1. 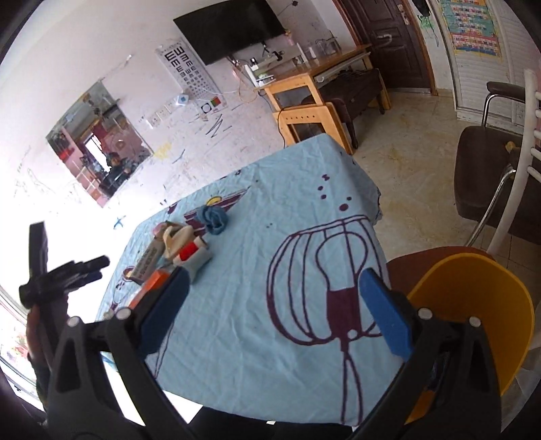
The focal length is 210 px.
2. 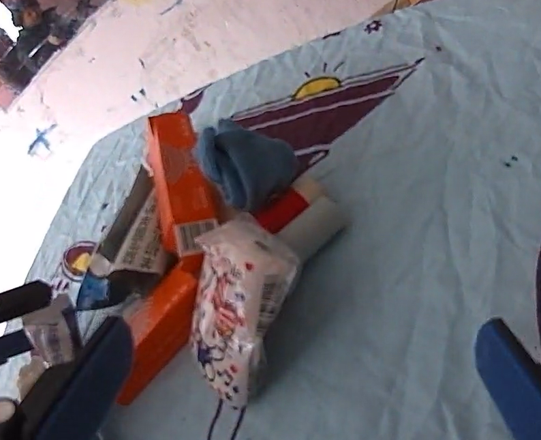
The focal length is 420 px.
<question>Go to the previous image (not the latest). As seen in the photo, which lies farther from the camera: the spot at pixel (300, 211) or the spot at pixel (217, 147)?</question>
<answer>The spot at pixel (217, 147)</answer>
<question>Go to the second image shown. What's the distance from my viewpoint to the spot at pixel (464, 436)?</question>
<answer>About 4.9 in</answer>
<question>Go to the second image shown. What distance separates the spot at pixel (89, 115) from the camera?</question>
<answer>About 55.5 in</answer>
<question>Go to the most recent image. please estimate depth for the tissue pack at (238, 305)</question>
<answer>About 6.3 in</answer>
